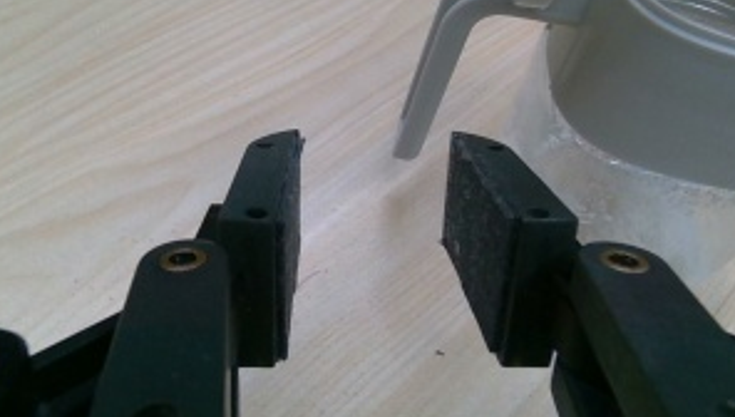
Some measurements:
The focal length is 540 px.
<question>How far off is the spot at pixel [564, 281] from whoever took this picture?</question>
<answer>8.3 centimetres.</answer>
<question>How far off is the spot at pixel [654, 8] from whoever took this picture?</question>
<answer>10.5 centimetres.</answer>
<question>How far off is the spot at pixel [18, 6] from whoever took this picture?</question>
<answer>24.6 centimetres.</answer>
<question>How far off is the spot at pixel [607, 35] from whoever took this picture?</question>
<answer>11.2 centimetres.</answer>
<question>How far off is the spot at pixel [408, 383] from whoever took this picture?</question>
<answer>16.6 centimetres.</answer>
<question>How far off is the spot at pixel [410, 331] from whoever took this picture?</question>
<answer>17.6 centimetres.</answer>
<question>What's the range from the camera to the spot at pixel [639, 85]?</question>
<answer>11.4 centimetres.</answer>
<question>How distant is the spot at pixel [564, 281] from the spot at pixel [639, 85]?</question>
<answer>5.6 centimetres.</answer>
